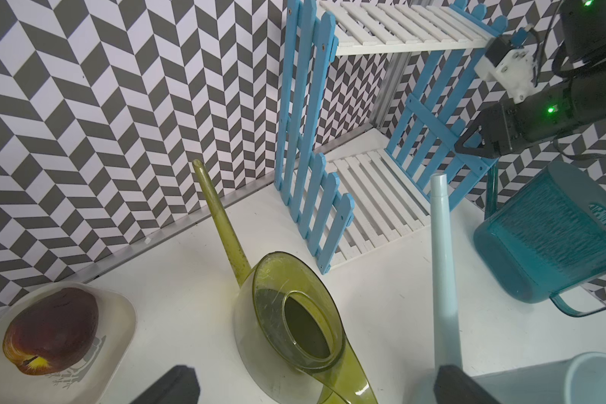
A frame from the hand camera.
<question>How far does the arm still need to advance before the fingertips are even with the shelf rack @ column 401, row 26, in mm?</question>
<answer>Depth-wise, along the approach, the shelf rack @ column 401, row 26 lies in front of the fingers by 338 mm.</answer>
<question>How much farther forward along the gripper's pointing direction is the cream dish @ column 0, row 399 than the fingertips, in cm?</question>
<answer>The fingertips would draw even with the cream dish @ column 0, row 399 after a forward move of 10.5 cm.</answer>
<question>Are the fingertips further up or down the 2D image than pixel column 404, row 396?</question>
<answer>The fingertips are further up in the 2D image.</answer>
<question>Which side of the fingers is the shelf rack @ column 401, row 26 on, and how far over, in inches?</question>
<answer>Laterally, the shelf rack @ column 401, row 26 lies away from the gripper tips by 5.4 in to the right.</answer>
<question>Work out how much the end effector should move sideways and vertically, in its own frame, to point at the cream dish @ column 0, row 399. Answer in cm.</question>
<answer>The sideways and vertical offset from the gripper's axis to the cream dish @ column 0, row 399 is 32.4 cm to the left and 20.3 cm down.</answer>
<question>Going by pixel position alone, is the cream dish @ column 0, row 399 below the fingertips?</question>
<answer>Yes.</answer>
